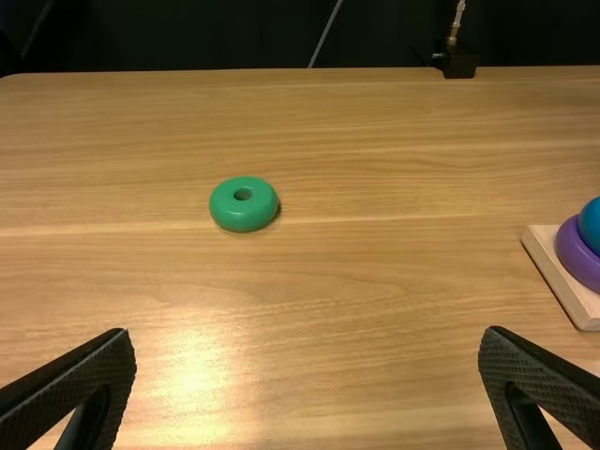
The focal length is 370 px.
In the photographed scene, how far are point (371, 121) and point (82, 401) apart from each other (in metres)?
0.43

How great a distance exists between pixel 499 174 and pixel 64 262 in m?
0.40

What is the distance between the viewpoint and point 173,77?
54.4cm

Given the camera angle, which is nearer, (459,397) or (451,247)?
(459,397)

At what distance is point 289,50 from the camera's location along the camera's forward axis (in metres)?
0.58

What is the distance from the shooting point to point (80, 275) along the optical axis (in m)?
0.27

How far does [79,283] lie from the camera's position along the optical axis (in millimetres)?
263

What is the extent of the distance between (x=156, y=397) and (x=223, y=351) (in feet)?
0.14

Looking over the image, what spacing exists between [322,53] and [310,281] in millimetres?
447

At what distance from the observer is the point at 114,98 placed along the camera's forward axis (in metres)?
0.49

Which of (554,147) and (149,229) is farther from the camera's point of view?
(554,147)

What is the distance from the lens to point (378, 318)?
244 mm

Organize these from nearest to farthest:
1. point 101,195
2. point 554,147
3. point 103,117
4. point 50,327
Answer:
point 50,327
point 101,195
point 554,147
point 103,117

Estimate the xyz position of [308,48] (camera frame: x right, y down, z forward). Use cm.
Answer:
(0.9, -27.7, 57.8)

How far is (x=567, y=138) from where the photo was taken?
0.42 metres

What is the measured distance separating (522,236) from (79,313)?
0.33 meters

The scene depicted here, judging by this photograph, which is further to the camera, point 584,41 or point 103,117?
point 584,41

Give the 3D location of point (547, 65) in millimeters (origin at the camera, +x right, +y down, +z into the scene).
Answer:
(413, -268, 614)

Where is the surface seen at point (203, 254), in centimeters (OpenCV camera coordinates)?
(-7.7, 2.4, 28.5)

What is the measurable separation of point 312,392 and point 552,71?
2.079 feet

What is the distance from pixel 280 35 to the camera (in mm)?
566

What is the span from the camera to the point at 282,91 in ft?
1.67

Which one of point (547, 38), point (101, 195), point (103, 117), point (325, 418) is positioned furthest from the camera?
point (547, 38)
